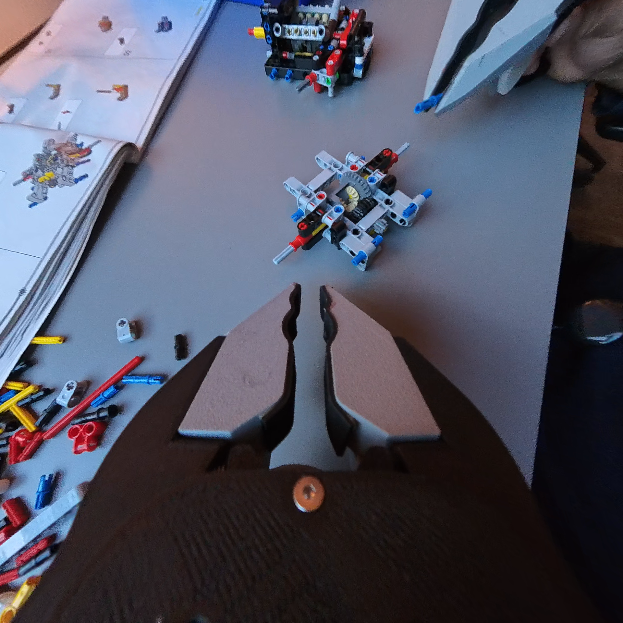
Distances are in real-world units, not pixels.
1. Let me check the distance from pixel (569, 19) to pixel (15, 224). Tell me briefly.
About 0.421 m apart.
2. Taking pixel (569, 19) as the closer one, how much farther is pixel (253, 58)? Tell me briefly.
Just about 0.093 m.
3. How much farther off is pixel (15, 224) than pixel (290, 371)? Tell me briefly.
By about 0.114 m.
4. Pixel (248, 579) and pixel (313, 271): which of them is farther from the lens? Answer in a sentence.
The more distant is pixel (313, 271).
